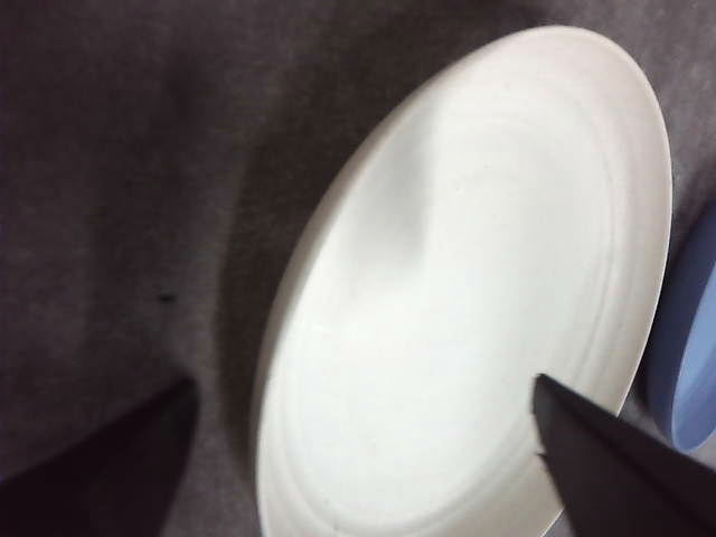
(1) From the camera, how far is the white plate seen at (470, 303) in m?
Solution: roughly 0.187 m
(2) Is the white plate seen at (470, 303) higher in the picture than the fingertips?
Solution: yes
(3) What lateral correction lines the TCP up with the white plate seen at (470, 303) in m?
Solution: right by 0.037 m
